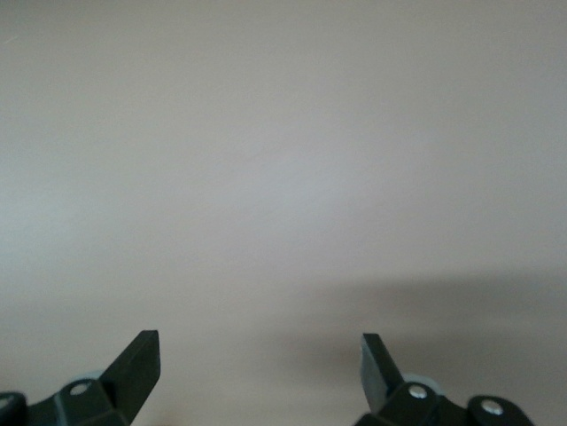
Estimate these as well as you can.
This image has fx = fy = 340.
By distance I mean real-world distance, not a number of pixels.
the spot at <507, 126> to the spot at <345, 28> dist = 161 mm
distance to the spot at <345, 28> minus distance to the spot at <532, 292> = 40 mm
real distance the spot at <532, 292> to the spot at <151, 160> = 357 mm
